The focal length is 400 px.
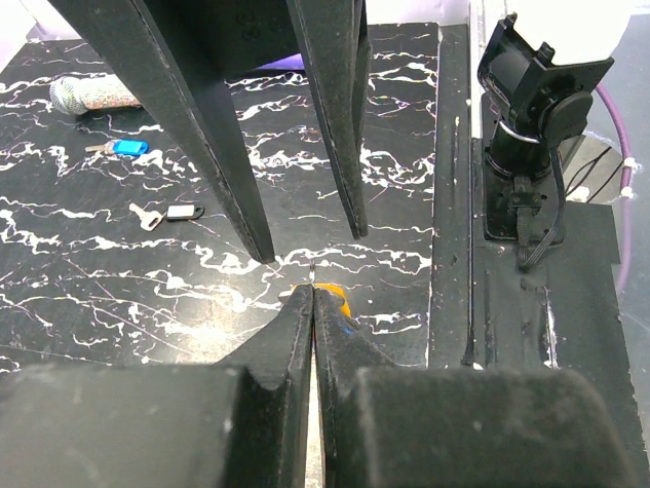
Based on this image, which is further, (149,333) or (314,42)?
(149,333)

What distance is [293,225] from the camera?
0.426 meters

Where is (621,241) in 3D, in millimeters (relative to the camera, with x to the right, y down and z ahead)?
(273, -2, 371)

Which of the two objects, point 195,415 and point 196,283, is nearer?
point 195,415

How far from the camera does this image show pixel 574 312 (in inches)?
13.53

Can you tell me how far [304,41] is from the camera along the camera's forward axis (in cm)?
10.3

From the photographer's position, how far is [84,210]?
47.7 centimetres

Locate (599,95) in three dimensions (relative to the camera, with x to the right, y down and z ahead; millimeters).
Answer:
(307, -167, 452)

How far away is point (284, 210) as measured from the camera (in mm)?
437

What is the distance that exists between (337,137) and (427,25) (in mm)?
545

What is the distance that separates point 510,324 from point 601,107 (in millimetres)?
285

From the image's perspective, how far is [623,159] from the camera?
0.409m

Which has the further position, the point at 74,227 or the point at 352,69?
the point at 74,227

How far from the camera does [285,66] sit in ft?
1.776

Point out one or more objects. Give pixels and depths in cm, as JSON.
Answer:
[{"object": "blue-headed key", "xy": [125, 148], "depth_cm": 51.5}, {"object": "dark-headed key", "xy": [174, 213], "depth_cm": 45.0}]

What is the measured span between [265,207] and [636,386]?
0.367 metres

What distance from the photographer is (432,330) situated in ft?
1.167

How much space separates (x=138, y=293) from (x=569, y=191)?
45.0 cm
